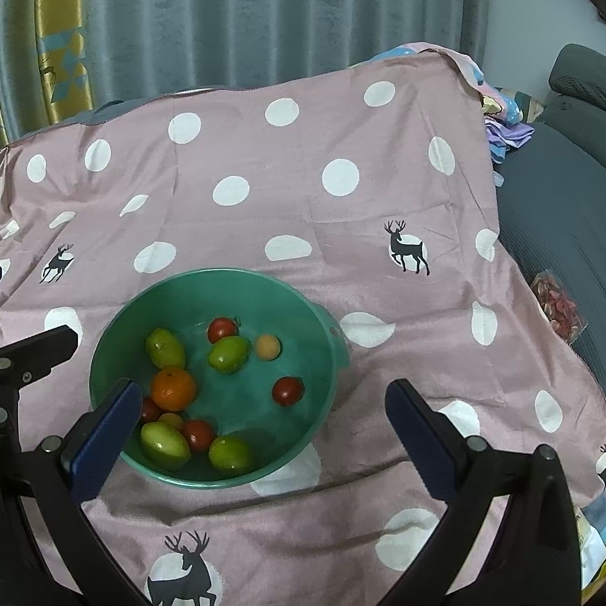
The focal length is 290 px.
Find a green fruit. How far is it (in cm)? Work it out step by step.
Location: (229, 353)
Edge pixels: (218, 370), (240, 336)
Apparent size = √((240 − 218)² + (370 − 336)²) = 40 px
Physical size ≈ 4.0 cm
Distance = focal length × physical size ÷ apparent size = 290 × 4.0 ÷ 40 = 29.0 cm
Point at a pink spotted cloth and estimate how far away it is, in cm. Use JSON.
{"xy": [288, 181], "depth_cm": 50.3}
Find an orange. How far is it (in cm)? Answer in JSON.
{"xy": [174, 387], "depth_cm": 24.1}
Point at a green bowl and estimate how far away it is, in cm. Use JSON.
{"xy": [182, 304], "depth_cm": 29.7}
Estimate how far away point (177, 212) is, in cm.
48.8
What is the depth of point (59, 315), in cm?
30.9
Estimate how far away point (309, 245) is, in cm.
42.7
